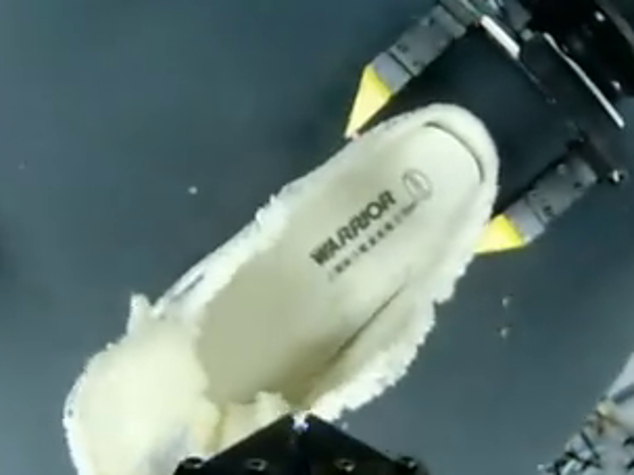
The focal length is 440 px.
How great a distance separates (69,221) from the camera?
244mm

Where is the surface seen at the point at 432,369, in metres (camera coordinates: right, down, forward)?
(0.068, 0.076, 0.242)

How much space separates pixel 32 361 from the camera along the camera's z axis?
23.6 cm

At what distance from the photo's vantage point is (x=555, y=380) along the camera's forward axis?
244 mm

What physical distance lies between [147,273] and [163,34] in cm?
15.4

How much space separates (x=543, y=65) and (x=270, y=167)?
0.513 feet

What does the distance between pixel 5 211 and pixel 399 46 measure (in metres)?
0.265

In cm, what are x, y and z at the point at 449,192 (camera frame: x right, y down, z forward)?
(6.6, -2.3, 21.3)

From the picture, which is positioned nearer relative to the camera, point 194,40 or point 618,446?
point 194,40

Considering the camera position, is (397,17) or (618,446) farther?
(618,446)

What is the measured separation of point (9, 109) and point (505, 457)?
1.353 feet

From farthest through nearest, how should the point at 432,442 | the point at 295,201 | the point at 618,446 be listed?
the point at 618,446
the point at 432,442
the point at 295,201

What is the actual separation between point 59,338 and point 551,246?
1.030 feet

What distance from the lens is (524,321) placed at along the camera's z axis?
9.67 inches

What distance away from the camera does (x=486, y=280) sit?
0.246m

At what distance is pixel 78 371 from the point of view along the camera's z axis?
0.237 meters

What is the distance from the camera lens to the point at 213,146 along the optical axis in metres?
0.248

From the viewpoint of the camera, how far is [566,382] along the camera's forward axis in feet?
0.800

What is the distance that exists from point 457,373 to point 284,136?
0.172 m

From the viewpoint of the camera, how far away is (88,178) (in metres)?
0.246

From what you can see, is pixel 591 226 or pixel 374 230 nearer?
pixel 374 230

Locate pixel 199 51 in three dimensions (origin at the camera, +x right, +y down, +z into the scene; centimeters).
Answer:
(-7.2, -11.8, 25.2)

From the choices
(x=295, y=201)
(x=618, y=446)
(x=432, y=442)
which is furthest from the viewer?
(x=618, y=446)
